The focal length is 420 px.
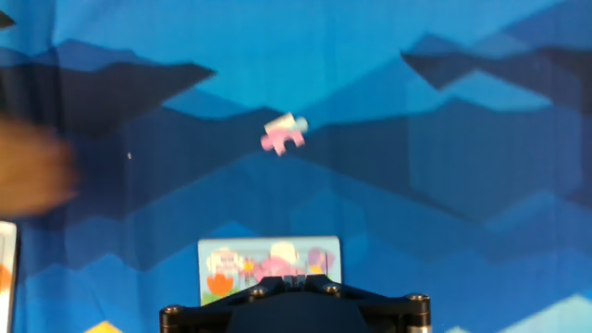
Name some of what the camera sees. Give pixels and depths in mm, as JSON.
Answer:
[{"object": "puzzle", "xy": [269, 263], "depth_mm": 442}]

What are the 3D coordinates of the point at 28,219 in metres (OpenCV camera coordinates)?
(-0.293, 0.051, 0.452)

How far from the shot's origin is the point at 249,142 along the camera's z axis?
0.432 m

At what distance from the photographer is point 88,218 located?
0.448 metres

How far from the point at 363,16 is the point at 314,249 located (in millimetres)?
240

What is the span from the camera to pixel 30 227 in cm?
45.2

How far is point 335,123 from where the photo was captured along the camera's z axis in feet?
1.397

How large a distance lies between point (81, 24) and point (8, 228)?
0.230m

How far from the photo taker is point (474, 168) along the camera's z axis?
425mm

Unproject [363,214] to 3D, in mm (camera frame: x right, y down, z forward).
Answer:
(67, 43, 435)

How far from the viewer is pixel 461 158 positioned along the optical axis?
0.424 meters

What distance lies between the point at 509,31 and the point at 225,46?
0.280 m

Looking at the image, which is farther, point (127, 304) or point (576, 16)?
point (127, 304)

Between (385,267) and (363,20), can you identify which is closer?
(363,20)

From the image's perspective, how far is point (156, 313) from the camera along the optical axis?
456 mm

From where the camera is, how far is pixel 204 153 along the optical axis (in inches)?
17.12

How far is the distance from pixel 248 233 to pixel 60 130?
224mm
